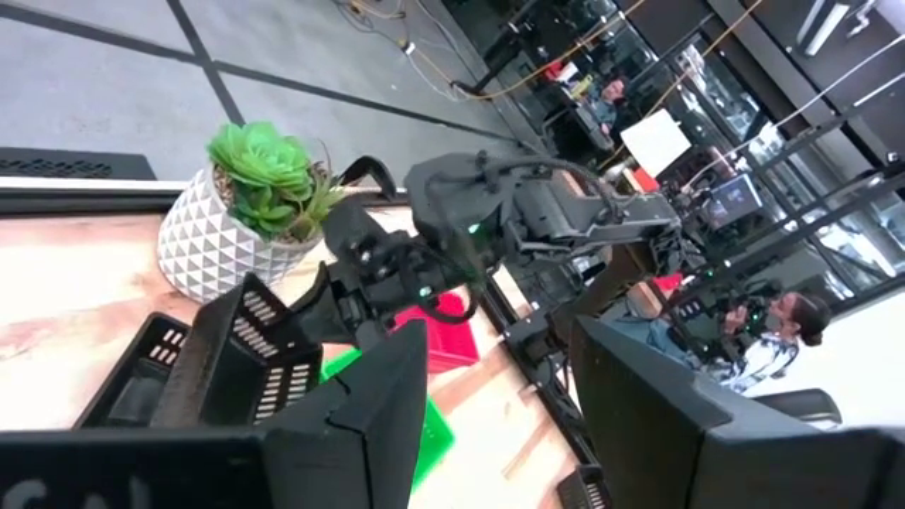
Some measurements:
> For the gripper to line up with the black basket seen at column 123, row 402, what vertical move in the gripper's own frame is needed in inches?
Looking through the wrist camera, the vertical separation between the gripper's forward line and the black basket seen at column 123, row 402 is 7.2 in down.
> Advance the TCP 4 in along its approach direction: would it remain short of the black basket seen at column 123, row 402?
Yes
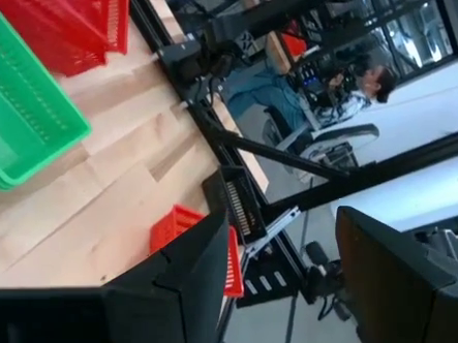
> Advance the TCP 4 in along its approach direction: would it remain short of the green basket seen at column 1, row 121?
Yes
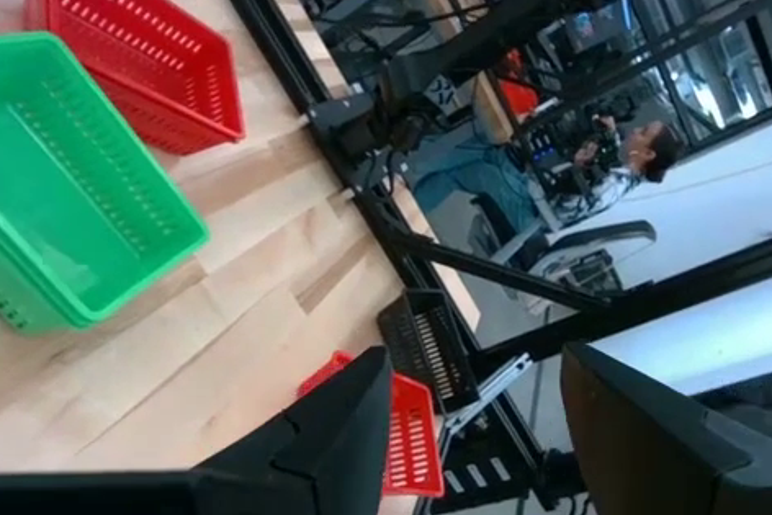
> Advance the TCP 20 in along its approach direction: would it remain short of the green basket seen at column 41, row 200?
No
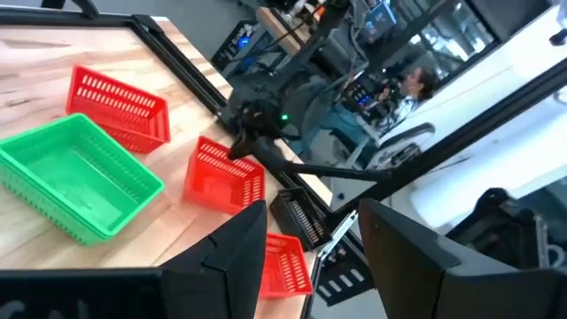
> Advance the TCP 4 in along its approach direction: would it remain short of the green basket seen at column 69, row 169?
Yes
